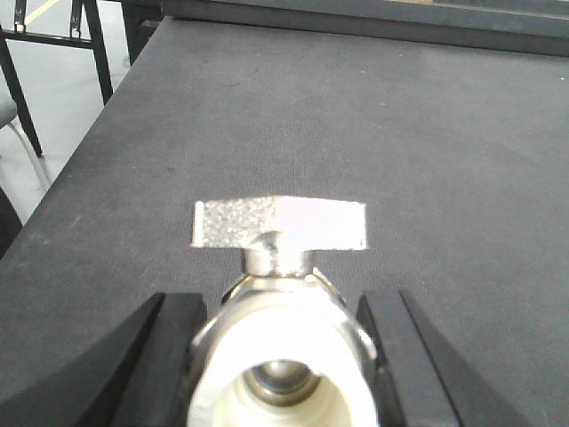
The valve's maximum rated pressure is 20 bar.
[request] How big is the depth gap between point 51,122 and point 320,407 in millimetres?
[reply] 1981 mm
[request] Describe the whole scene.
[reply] A silvery metal valve with a flat handle is seen close up between two dark gripper fingers, with its round opening facing the camera. Behind it is a wide, dark grey tabletop. Black metal legs and a pale floor are visible in the upper left.
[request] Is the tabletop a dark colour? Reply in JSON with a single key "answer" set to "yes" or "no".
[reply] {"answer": "yes"}
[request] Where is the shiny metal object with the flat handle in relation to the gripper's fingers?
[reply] It is between the two gripper fingers.
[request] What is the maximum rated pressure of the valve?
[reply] The valve's maximum rated pressure is 20 bar.
